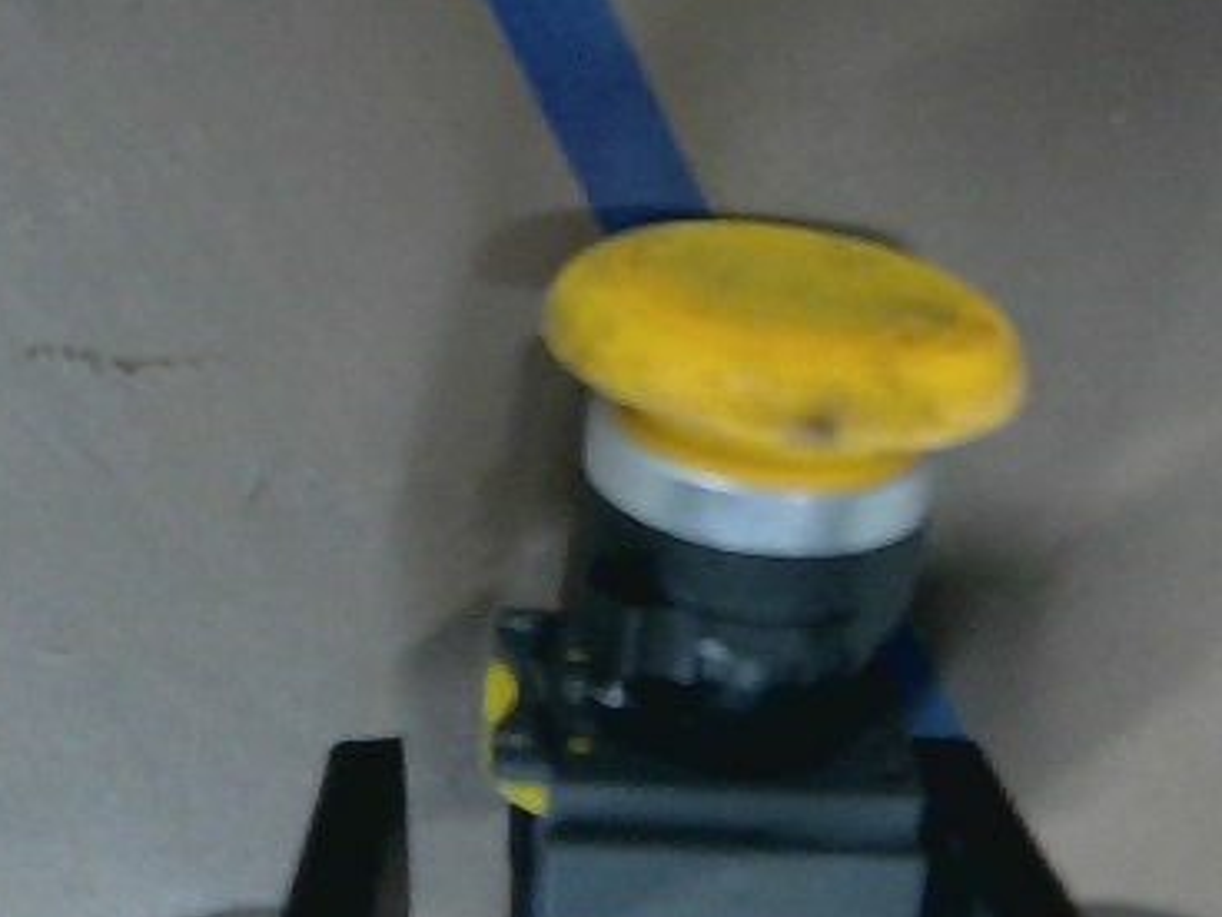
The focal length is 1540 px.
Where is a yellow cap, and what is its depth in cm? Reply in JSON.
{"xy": [765, 353], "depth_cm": 11.6}
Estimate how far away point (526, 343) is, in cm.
14.7
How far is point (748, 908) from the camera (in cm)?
12.9
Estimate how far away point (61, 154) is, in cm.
14.1
